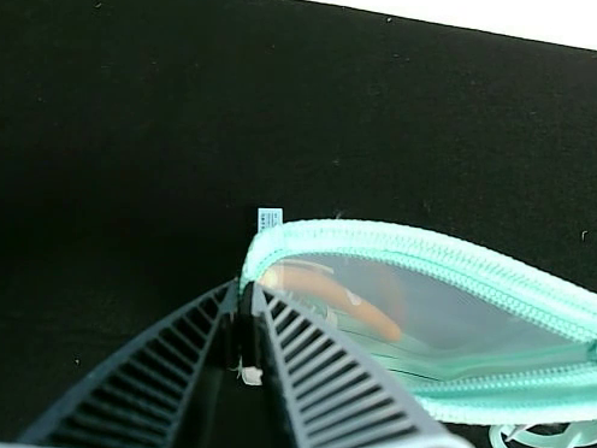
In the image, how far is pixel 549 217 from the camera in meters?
0.327

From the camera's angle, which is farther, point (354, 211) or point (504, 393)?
point (354, 211)

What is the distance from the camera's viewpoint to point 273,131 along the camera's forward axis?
1.041ft

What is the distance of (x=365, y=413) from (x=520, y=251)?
0.847 ft

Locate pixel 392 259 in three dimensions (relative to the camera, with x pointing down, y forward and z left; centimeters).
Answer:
(1.1, 16.8, -2.9)

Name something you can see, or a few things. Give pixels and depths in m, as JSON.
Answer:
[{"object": "mint pouch", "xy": [450, 328], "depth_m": 0.179}]

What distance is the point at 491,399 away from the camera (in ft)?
0.552

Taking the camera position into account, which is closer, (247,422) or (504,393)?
(504,393)

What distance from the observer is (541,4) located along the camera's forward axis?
0.351 meters

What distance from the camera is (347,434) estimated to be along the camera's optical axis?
8.5 cm

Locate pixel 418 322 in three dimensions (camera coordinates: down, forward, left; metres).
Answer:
(0.032, 0.182, -0.039)

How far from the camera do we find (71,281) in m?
0.285

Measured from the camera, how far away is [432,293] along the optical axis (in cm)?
17.5

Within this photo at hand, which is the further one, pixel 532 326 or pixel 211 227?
pixel 211 227

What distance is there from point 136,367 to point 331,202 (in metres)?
0.219

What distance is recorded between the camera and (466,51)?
13.57 inches

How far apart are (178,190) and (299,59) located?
0.109 m
